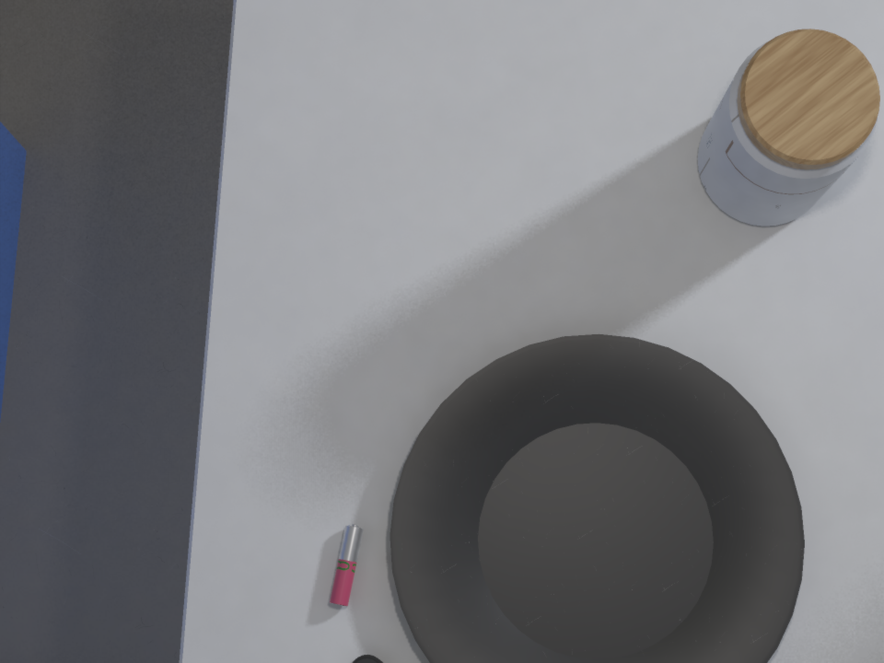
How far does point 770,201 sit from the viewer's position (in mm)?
1066

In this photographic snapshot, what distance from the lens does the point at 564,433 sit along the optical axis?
3.657 ft

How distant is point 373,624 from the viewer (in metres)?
1.103

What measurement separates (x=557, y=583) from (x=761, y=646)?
117mm

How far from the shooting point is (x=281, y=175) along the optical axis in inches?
44.86

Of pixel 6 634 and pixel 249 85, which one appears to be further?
pixel 6 634

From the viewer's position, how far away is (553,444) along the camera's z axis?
1114 mm

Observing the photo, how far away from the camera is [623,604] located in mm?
1101

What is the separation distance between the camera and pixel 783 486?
1099 mm

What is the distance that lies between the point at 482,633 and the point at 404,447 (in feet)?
0.371

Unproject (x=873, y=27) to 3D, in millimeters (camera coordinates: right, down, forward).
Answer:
(251, -177, 1152)

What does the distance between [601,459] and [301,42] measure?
0.297 m

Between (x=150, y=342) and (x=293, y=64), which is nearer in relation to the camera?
(x=293, y=64)

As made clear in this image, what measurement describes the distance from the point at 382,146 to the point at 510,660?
30.1 cm

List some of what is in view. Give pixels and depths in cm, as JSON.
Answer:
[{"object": "plate", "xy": [597, 514], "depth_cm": 110.8}]

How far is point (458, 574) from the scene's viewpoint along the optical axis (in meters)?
1.099

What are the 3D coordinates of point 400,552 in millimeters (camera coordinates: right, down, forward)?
(-23, 122, 1094)
